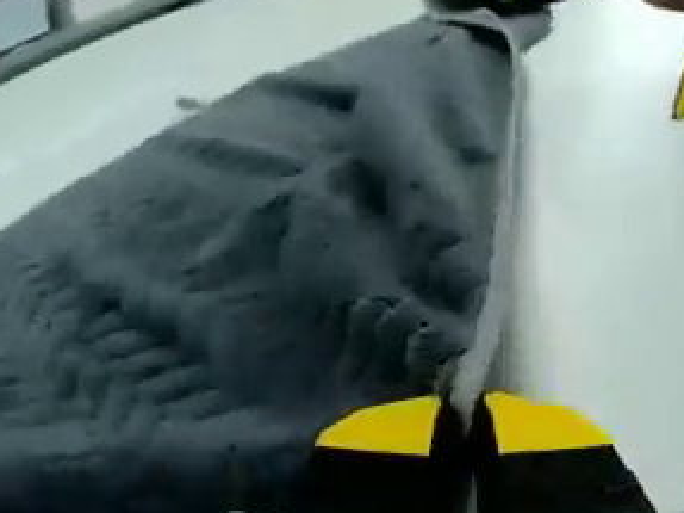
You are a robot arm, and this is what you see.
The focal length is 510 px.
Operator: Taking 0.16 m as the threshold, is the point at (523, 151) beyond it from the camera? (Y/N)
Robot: Y.
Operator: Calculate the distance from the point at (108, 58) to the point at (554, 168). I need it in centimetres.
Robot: 76.4
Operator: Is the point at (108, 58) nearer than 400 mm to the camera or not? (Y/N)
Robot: N.
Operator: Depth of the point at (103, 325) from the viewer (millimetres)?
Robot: 205
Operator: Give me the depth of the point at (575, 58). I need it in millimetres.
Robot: 398
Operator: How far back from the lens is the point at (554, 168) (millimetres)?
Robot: 255
